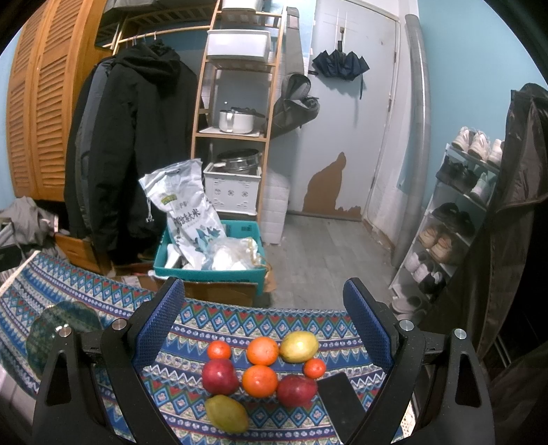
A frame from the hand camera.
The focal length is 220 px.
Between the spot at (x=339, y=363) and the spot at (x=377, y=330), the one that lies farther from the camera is the spot at (x=339, y=363).
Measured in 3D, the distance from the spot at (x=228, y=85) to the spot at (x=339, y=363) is 46.8 inches.
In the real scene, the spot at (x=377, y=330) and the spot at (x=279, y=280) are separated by 42.4 inches, point to point.
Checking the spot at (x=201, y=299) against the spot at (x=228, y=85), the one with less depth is the spot at (x=201, y=299).
